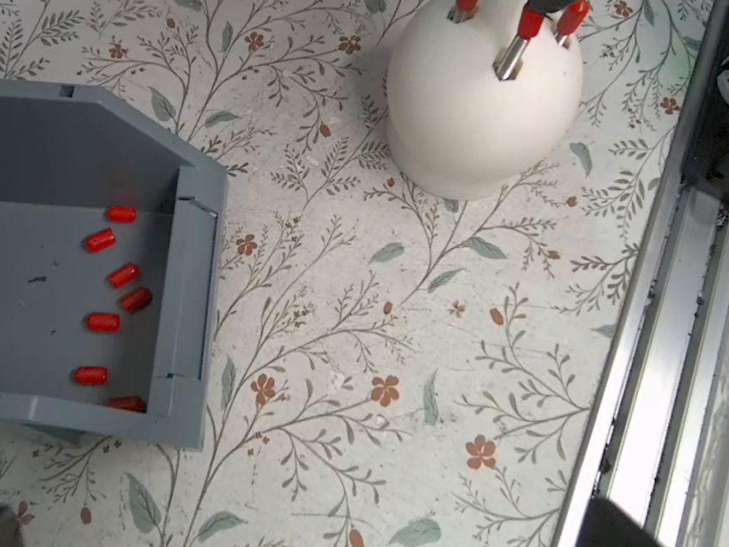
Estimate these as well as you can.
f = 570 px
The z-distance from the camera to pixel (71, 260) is 35.0 centimeters.
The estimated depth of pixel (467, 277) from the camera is 39.8 centimeters.
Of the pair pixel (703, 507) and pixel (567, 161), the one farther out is pixel (567, 161).
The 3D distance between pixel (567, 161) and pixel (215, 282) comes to 27.5 centimeters.
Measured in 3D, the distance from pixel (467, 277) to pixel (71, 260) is 26.0 centimeters.
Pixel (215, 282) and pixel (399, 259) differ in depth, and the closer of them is pixel (215, 282).
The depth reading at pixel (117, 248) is 35.9 centimeters.
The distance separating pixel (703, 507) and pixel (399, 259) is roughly 21.7 centimeters.
